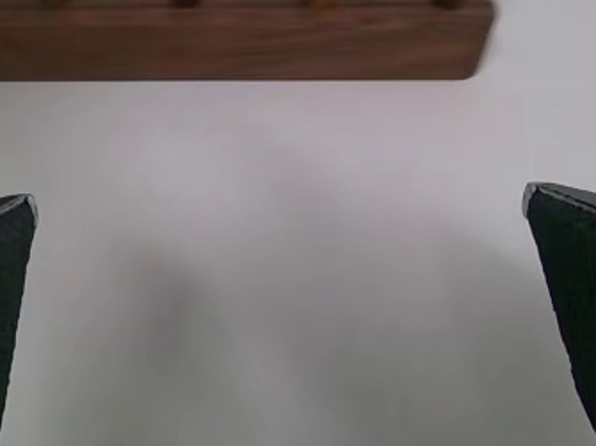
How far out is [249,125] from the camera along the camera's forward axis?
0.602 ft

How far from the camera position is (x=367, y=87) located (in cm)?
19.7

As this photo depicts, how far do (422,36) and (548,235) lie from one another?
0.345ft

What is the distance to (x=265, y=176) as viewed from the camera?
0.171m

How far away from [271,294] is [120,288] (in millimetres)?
32

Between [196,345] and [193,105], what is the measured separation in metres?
0.073

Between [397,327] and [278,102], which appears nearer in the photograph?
[397,327]

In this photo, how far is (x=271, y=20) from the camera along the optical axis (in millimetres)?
186

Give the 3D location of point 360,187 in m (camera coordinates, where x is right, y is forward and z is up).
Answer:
(0.014, 0.170, 0.009)

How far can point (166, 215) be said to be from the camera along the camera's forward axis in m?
0.161

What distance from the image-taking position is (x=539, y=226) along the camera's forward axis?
0.104 m

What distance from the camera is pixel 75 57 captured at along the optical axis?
18.6cm

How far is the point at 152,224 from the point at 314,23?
0.072 m

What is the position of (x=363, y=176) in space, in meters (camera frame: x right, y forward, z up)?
(0.016, 0.173, 0.011)

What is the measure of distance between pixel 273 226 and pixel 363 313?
2.9cm

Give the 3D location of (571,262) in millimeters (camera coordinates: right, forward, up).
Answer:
(35, 96, -5)

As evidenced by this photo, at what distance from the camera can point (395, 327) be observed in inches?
5.72

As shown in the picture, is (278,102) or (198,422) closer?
(198,422)

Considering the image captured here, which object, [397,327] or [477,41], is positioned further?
[477,41]

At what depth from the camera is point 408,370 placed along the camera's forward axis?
13.9 cm
